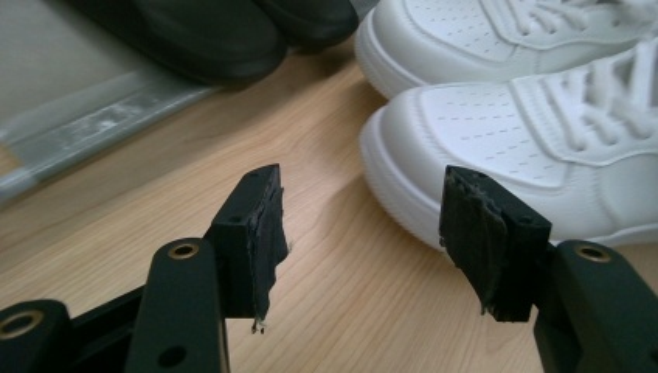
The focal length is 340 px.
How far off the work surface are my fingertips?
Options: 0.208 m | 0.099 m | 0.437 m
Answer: 0.099 m
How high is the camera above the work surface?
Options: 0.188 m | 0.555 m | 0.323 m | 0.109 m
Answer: 0.188 m
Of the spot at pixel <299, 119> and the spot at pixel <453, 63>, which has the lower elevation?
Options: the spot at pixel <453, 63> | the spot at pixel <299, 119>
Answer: the spot at pixel <299, 119>
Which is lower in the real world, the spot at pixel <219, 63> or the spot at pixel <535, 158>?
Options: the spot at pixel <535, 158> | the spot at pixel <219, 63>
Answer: the spot at pixel <219, 63>
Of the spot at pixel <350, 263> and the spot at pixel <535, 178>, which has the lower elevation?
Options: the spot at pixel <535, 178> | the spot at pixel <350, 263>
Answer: the spot at pixel <350, 263>
